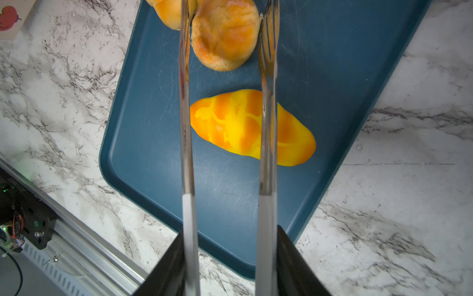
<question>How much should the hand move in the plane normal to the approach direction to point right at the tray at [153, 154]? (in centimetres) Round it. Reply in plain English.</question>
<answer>In the gripper frame, pointing the fingers straight at the tray at [153, 154] calls for a shift of 10 cm left and 2 cm down.</answer>
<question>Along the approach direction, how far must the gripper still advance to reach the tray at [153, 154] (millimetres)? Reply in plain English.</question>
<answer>The gripper's remaining advance to be level with the tray at [153, 154] is 128 mm.</answer>
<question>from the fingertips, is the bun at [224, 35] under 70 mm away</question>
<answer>no</answer>
